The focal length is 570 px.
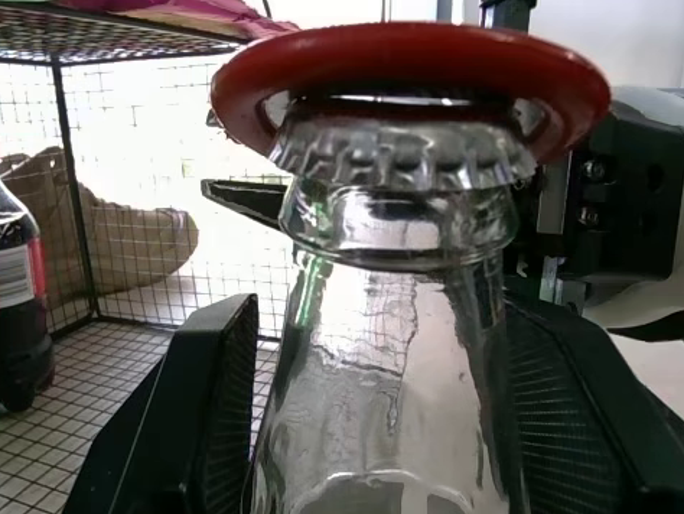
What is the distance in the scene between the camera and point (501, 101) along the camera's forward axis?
6.8 centimetres

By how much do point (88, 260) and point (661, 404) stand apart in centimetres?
47.0

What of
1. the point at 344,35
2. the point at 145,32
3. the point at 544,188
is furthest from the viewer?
the point at 145,32

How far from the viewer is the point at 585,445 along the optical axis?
65mm

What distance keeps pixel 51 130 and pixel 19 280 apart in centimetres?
16.9

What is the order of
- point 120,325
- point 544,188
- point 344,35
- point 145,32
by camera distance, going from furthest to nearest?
1. point 120,325
2. point 145,32
3. point 544,188
4. point 344,35

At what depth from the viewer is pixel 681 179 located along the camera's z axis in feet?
0.452

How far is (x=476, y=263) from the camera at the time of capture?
0.246 ft

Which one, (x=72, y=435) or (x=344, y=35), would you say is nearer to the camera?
(x=344, y=35)

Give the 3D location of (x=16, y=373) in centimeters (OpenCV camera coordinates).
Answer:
(-18.6, 6.7, 31.7)

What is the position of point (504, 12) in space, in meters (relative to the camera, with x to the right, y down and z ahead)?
(0.038, -0.058, 0.137)

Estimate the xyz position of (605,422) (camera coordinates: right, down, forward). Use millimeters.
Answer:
(29, 18, 63)

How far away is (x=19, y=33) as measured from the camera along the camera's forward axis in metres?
0.281

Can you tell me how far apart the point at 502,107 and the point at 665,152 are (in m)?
0.086

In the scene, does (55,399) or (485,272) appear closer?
(485,272)

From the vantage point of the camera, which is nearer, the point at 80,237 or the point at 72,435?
the point at 72,435

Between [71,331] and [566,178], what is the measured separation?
15.85 inches

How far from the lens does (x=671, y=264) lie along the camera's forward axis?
0.142 metres

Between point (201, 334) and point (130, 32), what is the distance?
24.4 cm

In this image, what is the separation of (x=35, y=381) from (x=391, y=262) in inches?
12.71

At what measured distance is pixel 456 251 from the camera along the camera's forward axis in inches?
2.90

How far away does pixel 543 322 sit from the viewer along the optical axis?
0.079m

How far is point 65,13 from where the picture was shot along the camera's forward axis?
21.1 centimetres
